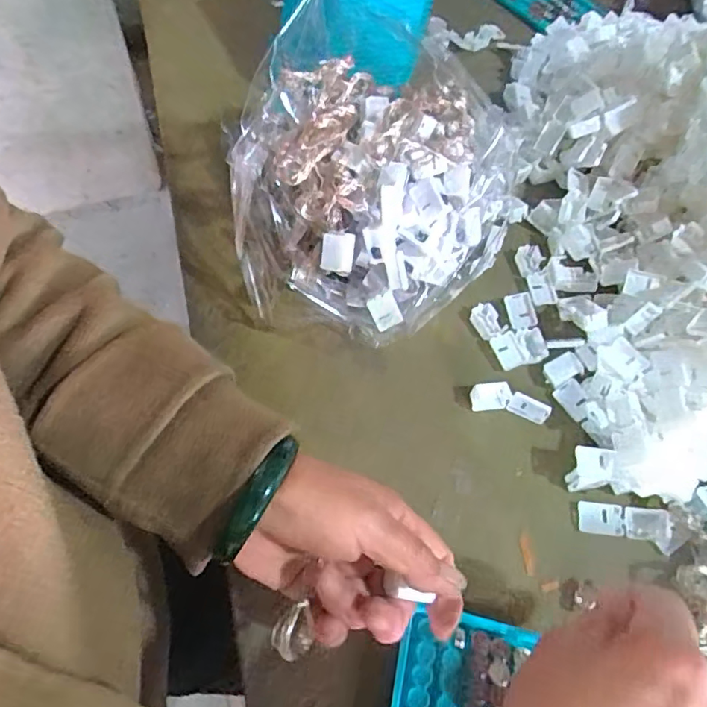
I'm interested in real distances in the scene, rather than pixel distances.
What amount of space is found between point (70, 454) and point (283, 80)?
0.861 feet

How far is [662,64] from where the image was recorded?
44.1 centimetres

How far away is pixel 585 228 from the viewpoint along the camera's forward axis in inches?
18.17

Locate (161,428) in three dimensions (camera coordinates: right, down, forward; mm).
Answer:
(-92, 36, 263)

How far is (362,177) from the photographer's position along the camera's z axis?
366 millimetres

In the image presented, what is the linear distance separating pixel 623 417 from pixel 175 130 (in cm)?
44.5

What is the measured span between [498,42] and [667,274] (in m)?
0.338

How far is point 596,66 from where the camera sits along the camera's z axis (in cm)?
49.4

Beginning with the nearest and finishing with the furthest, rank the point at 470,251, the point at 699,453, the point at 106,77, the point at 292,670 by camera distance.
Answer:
the point at 292,670 < the point at 699,453 < the point at 470,251 < the point at 106,77

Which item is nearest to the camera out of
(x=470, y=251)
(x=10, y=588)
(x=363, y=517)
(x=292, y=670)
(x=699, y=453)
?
(x=10, y=588)

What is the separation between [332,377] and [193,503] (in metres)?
0.156

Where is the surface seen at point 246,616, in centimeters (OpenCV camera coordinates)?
(-6.2, 15.1, 31.8)

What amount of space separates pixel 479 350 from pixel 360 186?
15.2cm

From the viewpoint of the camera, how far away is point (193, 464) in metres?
0.263

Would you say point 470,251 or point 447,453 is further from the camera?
point 470,251

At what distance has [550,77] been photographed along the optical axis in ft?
1.738

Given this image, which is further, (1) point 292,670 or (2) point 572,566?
(2) point 572,566

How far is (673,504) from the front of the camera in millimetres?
358

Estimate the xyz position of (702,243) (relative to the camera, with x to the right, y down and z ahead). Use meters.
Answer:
(0.259, -0.082, 0.413)

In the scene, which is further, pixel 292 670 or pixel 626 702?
pixel 292 670

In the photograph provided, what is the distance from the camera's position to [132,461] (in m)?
0.265

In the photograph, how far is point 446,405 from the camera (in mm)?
397

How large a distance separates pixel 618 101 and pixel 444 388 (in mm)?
277
